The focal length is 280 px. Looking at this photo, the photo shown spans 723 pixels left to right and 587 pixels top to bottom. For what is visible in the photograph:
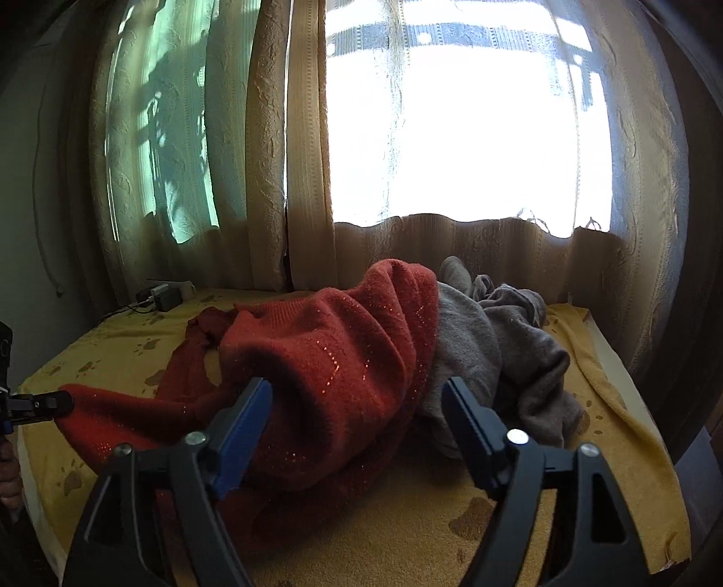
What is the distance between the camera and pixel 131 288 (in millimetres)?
717

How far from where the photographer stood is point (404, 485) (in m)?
0.204

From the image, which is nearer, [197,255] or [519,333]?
[519,333]

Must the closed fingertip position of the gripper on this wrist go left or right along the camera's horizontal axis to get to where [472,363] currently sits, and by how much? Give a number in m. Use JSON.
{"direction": "right", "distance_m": 0.104}

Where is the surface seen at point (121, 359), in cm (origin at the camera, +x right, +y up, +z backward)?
(-46.3, -10.2, -39.5)

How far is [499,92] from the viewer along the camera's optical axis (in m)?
0.312

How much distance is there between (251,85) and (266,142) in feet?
0.396

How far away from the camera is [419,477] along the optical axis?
0.208m

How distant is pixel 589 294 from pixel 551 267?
0.134 metres

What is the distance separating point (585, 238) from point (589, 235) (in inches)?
0.42

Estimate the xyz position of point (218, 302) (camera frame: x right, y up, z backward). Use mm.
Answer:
(-324, 13, -597)

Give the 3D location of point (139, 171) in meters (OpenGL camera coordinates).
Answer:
(-0.686, 0.431, -0.598)

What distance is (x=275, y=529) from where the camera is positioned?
5.99 inches

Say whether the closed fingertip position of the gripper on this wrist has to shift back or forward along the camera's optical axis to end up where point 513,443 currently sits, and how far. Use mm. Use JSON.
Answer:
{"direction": "back", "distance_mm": 63}

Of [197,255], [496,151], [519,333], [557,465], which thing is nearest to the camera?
[557,465]

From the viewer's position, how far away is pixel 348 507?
18.7 centimetres

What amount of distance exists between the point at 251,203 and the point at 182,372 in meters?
0.328

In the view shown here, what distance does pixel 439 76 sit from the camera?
1.077 ft

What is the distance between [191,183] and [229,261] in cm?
24.1

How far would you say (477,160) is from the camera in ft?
1.284

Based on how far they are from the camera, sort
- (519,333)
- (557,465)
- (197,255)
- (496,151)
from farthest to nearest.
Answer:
(197,255), (496,151), (519,333), (557,465)

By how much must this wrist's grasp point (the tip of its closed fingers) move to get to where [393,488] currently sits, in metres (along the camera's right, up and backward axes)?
(0.031, -0.120, -0.073)

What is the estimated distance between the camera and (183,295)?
624 mm

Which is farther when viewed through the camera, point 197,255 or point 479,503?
point 197,255

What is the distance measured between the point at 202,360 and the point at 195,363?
0.018 meters

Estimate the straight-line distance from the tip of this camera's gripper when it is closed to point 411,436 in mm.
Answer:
162

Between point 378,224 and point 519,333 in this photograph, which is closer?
point 519,333
